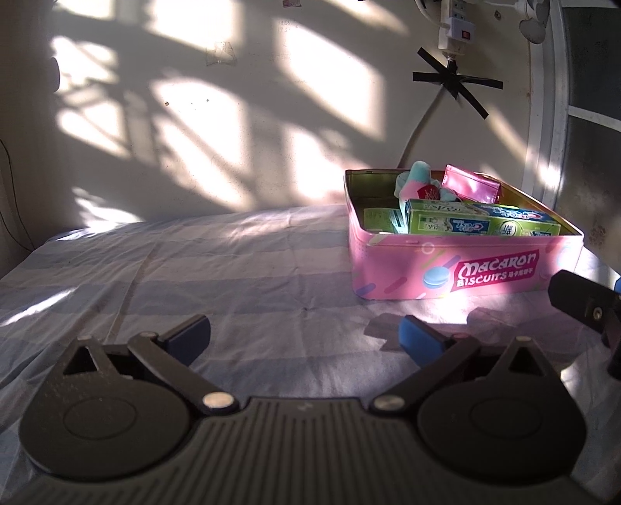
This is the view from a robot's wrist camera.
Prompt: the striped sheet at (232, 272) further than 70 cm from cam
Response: no

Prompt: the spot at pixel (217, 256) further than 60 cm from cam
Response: no

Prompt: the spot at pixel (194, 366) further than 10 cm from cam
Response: yes

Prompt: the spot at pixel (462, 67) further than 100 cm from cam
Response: no

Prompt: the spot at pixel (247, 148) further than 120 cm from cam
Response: no

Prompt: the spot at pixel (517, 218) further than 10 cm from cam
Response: yes

